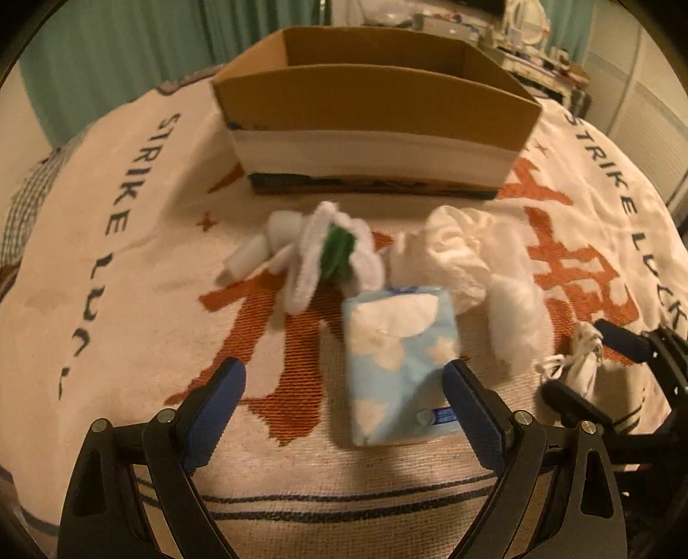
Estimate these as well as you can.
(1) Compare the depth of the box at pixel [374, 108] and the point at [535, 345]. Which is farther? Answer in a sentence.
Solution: Measured from the camera, the farther of the box at pixel [374, 108] and the point at [535, 345] is the box at pixel [374, 108].
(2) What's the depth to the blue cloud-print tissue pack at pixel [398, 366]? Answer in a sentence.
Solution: The scene depth at the blue cloud-print tissue pack at pixel [398, 366] is 11.3 cm.
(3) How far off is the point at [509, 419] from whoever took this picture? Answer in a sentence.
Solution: The camera is separated from the point at [509, 419] by 6.7 cm.
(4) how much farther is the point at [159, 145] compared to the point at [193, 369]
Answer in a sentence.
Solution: Depth-wise, the point at [159, 145] exceeds the point at [193, 369] by 12.0 cm.
